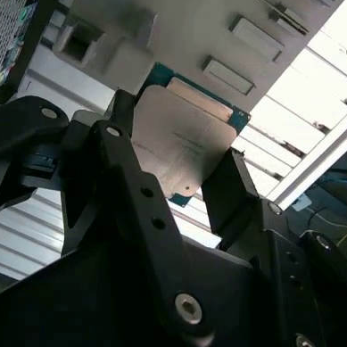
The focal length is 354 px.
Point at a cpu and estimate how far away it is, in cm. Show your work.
Location: (184, 141)
Edge pixels: (135, 105), (217, 163)
Size in pixels = √((217 - 135)² + (163 - 105)²) = 100 px
True size ≈ 4.2 cm
Depth = focal length · true size / size in pixels = 354 · 4.2 / 100 = 14.9 cm
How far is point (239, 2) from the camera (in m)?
0.333
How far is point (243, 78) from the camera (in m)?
0.364
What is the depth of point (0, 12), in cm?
24.9
